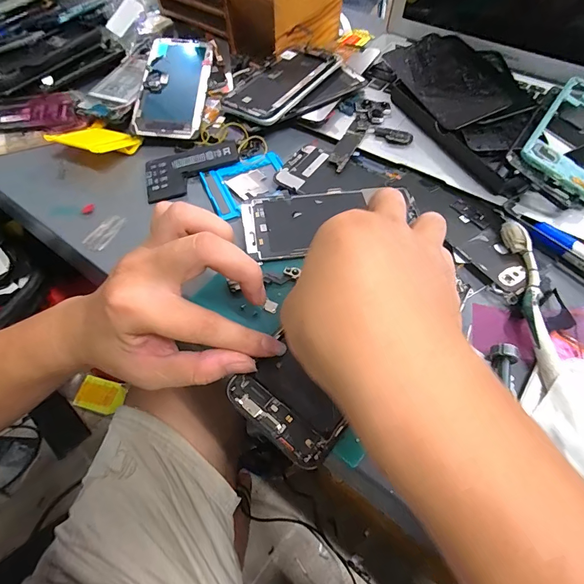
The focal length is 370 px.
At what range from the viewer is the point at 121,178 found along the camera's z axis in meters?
0.378

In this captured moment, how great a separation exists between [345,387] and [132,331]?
0.149 metres

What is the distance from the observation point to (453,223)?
33.5 cm

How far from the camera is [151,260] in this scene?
22.4 centimetres

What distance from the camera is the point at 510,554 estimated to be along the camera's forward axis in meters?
0.094

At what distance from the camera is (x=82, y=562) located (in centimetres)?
38.1

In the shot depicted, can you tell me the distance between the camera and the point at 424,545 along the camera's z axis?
768mm

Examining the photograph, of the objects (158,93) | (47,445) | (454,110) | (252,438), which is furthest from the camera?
(47,445)

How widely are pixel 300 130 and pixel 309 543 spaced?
0.837m

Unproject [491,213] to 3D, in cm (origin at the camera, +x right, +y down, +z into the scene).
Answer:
(18.2, -7.2, 34.1)

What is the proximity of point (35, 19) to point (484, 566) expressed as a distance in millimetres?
685

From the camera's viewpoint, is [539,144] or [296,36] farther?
[296,36]

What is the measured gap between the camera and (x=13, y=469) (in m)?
0.904

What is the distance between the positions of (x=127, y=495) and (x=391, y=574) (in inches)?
25.54

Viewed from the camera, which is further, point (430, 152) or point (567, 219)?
point (430, 152)

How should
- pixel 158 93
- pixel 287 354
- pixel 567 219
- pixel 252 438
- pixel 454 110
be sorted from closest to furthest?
pixel 287 354 < pixel 567 219 < pixel 454 110 < pixel 158 93 < pixel 252 438

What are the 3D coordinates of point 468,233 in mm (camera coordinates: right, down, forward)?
(155, -52, 328)

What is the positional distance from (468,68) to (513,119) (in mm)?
79

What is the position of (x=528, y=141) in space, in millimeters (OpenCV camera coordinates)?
(213, -135, 336)

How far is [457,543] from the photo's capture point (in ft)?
0.333

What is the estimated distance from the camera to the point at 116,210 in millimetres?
354

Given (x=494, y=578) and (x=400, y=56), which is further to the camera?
(x=400, y=56)

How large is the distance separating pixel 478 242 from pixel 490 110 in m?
0.145
